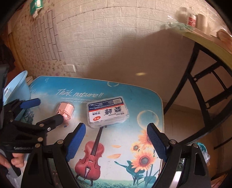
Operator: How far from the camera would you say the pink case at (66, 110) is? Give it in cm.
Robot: Roughly 16.4 cm.
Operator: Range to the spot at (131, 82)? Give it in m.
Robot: Looks like 0.755 m.
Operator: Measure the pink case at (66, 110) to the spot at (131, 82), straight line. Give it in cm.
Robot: Straight line: 65.9 cm.
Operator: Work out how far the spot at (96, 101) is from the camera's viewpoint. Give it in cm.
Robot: I'd say 18.1 cm.
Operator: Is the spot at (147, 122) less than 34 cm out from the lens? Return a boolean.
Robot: true
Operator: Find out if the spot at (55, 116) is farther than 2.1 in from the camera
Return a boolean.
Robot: true
